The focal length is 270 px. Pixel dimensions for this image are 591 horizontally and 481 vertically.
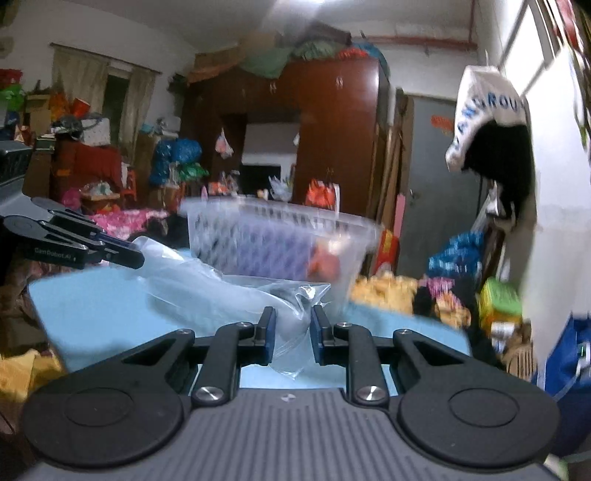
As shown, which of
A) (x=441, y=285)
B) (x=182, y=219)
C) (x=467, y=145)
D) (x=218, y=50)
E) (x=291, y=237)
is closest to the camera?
(x=291, y=237)

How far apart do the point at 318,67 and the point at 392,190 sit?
153.7cm

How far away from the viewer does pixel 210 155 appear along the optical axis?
3.314 meters

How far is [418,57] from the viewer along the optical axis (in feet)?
7.990

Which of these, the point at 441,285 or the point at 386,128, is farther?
the point at 386,128

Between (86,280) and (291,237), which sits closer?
(291,237)

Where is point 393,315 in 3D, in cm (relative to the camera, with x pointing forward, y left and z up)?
(41.8, -16.4, -11.1)

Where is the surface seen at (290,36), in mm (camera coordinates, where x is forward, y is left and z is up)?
(2652, 22, 2561)

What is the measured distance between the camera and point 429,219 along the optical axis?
8.265 feet

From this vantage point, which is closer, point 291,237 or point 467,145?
point 291,237

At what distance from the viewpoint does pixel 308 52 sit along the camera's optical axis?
8.142 ft

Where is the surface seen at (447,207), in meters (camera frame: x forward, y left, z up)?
(2.424, -1.545, 0.390)

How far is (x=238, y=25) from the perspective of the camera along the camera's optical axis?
2902mm

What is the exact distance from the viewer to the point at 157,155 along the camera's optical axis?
3.199 m

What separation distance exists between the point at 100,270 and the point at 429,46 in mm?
3606

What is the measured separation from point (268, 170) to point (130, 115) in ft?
7.247

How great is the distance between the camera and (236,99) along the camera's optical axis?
9.894ft

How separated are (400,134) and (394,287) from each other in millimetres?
2141

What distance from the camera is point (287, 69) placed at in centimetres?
264.3

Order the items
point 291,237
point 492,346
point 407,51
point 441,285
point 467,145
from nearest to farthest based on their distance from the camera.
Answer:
point 291,237
point 492,346
point 467,145
point 441,285
point 407,51

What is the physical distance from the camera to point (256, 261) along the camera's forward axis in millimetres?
359

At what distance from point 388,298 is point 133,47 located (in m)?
4.414

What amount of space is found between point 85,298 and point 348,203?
2462mm
